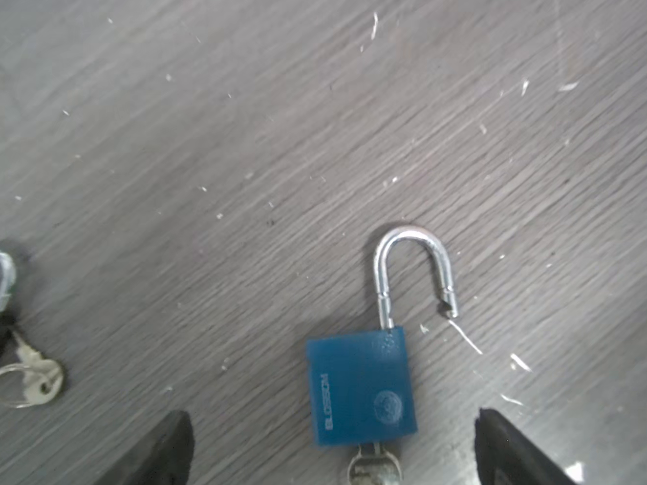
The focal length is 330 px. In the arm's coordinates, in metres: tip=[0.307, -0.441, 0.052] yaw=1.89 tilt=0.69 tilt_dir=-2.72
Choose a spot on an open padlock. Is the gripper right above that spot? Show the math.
Open padlock: at (357, 388)
Going straight down, the gripper lands at: (332, 413)
Error right in the picture ~ 0.009 m
Error up in the picture ~ 0.008 m
Picture right, in the arm's axes = (cos(yaw), sin(yaw)) = (cos(1.89), sin(1.89)) = (-0.314, 0.949)
Picture up, in the arm's axes = (-sin(yaw), cos(yaw)) = (-0.949, -0.314)
Move = error right * picture right + error up * picture up = 0.009 * (-0.314, 0.949) + 0.008 * (-0.949, -0.314) = (-0.010, 0.006) m
New position = tip + move = (0.307, -0.441) + (-0.010, 0.006) = (0.297, -0.435) m
Distance to move = sqrt((-0.010)**2 + 0.006**2) = 0.012 m
Lined up (within 0.02 m)? 0.012 < 0.02, so yes
